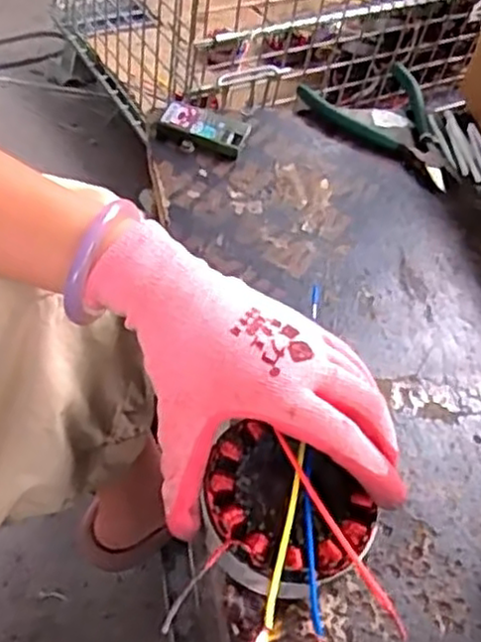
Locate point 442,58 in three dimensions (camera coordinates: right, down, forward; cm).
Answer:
(37.3, -48.4, 129.0)

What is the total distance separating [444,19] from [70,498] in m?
1.080

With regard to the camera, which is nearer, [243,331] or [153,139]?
[243,331]

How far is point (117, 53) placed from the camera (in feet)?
4.198

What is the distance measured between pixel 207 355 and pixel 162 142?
10.34 inches

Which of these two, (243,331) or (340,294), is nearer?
(243,331)

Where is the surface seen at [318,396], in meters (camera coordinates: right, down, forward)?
(0.037, 0.035, 0.335)

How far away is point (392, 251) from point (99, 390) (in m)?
0.231

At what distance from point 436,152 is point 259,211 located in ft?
0.537

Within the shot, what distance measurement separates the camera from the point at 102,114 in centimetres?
142.7

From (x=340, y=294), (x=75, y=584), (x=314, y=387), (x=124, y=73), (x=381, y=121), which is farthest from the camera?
(x=124, y=73)

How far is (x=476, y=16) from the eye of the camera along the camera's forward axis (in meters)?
1.241

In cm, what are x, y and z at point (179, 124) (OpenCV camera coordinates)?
(-4.7, -15.2, 54.0)

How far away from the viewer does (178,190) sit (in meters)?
0.512

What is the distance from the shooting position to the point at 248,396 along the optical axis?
330mm

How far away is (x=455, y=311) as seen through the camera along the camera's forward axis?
48.1 centimetres

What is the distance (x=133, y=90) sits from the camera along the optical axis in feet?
4.202

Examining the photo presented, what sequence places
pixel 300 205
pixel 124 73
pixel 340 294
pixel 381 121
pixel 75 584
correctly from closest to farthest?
pixel 340 294 < pixel 300 205 < pixel 381 121 < pixel 75 584 < pixel 124 73

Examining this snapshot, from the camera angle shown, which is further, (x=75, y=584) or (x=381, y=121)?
(x=75, y=584)

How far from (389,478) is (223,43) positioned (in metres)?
0.845

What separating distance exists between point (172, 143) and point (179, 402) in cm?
26.3

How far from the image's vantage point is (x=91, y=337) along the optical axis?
46.6 centimetres

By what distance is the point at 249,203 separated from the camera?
510mm
